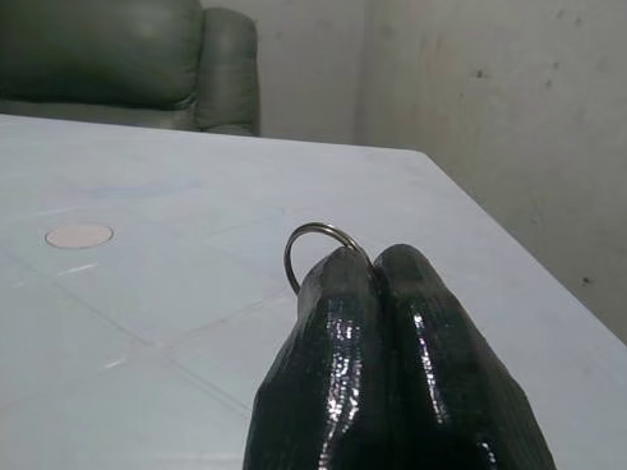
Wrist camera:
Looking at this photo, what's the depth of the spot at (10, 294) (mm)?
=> Around 344 millimetres
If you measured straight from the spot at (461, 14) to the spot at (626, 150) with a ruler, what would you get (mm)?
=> Around 499 millimetres
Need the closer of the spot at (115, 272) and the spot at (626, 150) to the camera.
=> The spot at (115, 272)
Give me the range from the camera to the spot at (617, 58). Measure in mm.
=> Around 558 millimetres
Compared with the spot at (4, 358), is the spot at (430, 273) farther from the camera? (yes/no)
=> No
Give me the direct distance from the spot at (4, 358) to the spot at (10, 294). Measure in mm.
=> Around 70 millimetres
